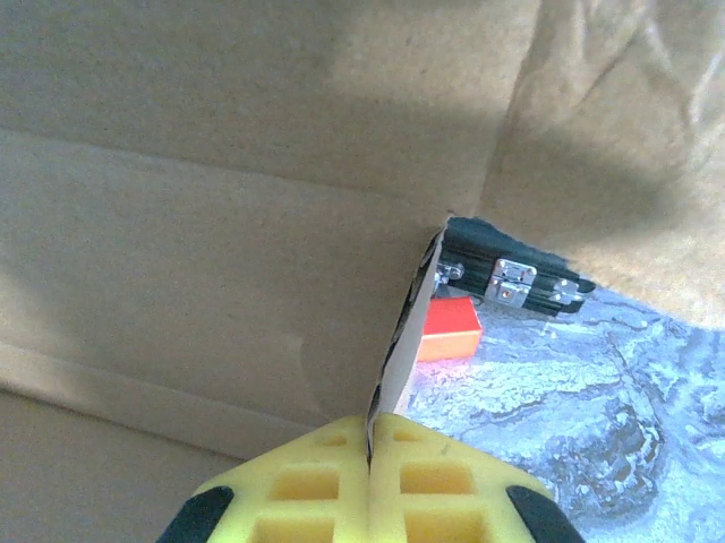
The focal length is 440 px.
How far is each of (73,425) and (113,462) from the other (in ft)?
0.117

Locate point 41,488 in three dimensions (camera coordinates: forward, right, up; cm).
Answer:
(23.1, -17.0, -11.4)

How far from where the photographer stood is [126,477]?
0.236m

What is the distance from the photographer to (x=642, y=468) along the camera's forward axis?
250 millimetres

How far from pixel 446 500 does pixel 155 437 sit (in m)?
0.237

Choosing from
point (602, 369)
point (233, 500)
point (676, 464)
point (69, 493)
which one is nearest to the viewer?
point (233, 500)

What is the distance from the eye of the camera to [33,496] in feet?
0.748

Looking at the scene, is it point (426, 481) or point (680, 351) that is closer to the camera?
point (426, 481)

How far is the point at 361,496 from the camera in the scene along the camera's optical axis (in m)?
0.062

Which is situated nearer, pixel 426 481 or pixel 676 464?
pixel 426 481

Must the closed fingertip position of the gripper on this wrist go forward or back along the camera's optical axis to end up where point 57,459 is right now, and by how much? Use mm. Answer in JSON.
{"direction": "forward", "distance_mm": 147}

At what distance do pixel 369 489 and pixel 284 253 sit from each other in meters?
0.058

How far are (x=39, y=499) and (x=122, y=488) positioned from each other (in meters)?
0.041

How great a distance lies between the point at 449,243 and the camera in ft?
0.986

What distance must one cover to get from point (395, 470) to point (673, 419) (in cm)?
28.1

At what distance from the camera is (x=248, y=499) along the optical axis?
0.203ft

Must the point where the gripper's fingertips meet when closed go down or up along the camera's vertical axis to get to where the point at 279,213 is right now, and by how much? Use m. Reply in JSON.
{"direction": "up", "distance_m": 0.048}

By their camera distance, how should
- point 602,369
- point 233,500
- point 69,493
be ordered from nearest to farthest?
point 233,500
point 69,493
point 602,369

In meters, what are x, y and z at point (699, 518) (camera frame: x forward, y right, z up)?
(0.233, 0.178, -0.131)

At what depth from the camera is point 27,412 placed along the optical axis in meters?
0.255

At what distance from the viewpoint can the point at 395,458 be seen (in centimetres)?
7.2

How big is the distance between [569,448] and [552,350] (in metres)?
0.069

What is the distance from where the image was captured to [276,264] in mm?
108

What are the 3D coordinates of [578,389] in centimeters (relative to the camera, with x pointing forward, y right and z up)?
(28.3, 13.8, -7.6)

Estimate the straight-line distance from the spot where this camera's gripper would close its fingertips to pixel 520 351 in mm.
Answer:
236

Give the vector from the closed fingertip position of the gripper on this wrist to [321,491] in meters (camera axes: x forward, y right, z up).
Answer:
(-0.021, -0.008, -0.001)

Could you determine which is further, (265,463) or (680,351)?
(680,351)
